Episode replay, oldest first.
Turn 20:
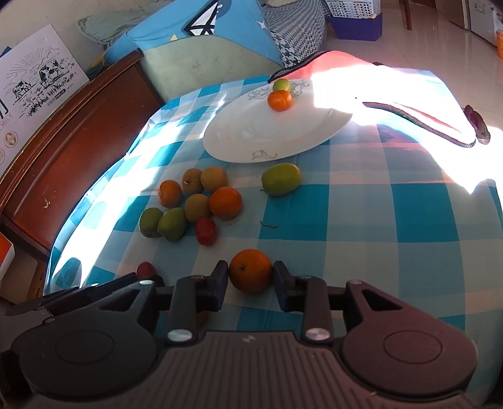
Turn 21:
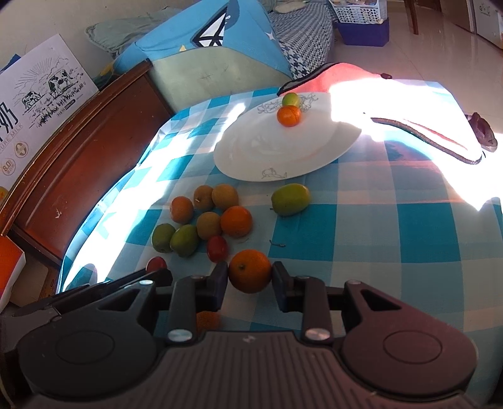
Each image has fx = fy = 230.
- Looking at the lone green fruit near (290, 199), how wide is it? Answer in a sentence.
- From the image, the width of the lone green fruit near (290, 199) is estimated at 3.6 cm.
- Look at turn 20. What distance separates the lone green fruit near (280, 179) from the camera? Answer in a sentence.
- The image puts the lone green fruit near (280, 179) at a depth of 20.0 cm.
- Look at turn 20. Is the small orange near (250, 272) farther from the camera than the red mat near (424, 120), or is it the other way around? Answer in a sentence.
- Comparing how far the small orange near (250, 272) and the red mat near (424, 120) are from the camera, the farther is the red mat.
